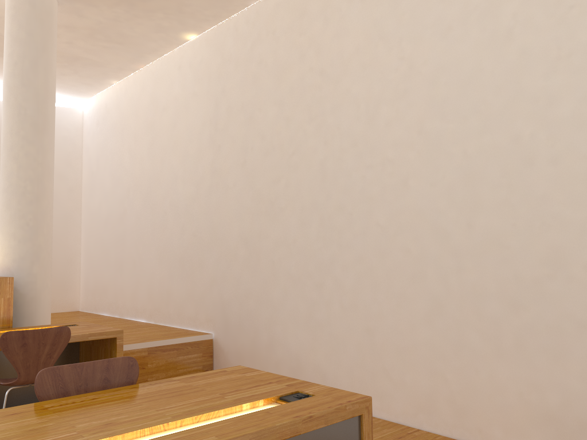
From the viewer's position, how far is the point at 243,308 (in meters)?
4.64

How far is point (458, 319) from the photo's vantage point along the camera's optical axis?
3.04m

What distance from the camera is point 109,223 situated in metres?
7.00

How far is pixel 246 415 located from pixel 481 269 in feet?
6.21

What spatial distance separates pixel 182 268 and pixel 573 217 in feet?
12.9

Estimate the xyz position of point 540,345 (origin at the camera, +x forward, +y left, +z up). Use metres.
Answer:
(2.68, -1.30, -0.66)

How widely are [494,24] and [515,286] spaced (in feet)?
4.95

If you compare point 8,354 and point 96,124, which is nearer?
point 8,354

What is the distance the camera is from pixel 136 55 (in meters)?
6.03

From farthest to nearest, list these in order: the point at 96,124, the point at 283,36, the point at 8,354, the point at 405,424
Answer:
the point at 96,124 → the point at 283,36 → the point at 405,424 → the point at 8,354

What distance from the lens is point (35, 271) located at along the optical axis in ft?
14.3

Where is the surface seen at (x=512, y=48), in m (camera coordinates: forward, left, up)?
(2.86, -1.23, 0.96)

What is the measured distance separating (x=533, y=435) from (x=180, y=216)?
13.1 ft

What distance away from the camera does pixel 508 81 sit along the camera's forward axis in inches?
113

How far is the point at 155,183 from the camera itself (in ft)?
19.8

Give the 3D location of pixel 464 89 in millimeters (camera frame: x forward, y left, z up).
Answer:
(3070, -1033, 791)

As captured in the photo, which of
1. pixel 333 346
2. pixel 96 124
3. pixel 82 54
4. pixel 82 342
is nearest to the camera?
pixel 333 346

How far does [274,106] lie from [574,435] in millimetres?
3206

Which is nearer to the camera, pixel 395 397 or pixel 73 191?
pixel 395 397

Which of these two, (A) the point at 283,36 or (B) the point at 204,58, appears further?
(B) the point at 204,58

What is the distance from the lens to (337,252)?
3.79 m

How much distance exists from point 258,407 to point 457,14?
103 inches

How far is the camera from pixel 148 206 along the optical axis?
6.14 metres
